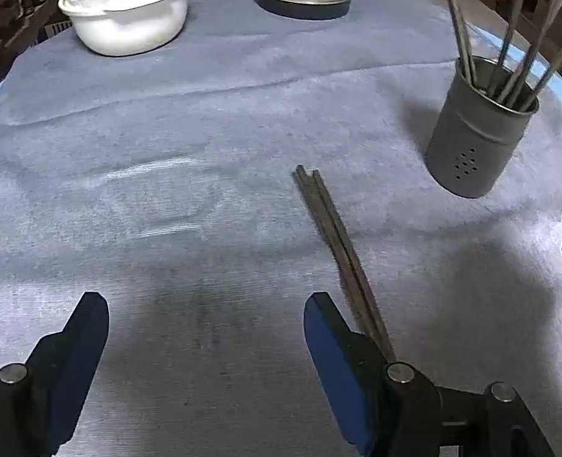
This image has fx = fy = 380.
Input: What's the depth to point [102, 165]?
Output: 0.304 meters
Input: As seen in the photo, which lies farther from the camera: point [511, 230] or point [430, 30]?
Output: point [430, 30]
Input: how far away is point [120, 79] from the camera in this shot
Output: 0.384 meters
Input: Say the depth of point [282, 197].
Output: 0.298 meters
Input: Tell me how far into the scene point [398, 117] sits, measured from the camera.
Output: 0.371 meters
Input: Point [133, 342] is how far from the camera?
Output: 0.219 meters
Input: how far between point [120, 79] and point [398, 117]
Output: 0.314 meters
